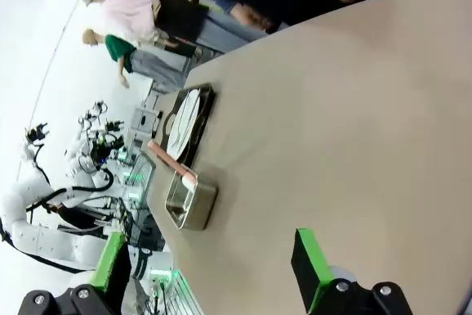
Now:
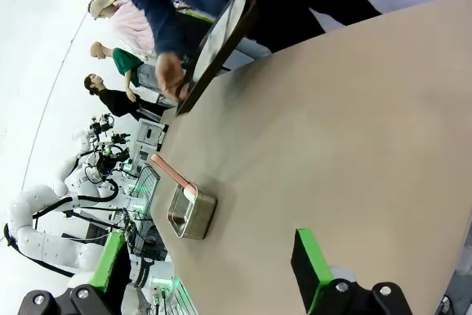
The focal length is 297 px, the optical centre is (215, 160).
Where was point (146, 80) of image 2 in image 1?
[139, 66]
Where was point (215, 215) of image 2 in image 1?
[216, 205]
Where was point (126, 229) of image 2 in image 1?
[122, 219]
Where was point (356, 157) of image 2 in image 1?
[370, 143]
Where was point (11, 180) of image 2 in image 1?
[5, 173]
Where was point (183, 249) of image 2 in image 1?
[182, 240]
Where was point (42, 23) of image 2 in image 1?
[33, 13]
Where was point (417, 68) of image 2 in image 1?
[433, 49]
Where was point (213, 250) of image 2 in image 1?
[215, 242]
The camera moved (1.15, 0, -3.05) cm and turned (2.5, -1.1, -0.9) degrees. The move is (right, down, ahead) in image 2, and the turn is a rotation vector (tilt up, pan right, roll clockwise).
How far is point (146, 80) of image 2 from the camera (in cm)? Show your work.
Match in image 1: (139, 66)
Lens distortion: too large to triangulate
Depth by eye ≈ 302.2 cm
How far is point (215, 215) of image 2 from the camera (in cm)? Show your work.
Match in image 1: (216, 205)
Lens distortion: small
Corrected for the turn = (216, 205) rotated by (-2.5, 1.1, 0.9) degrees = (221, 218)
Shift in x = 221 − 215 = 6 px, too small to triangulate
Depth by eye ≈ 66.0 cm
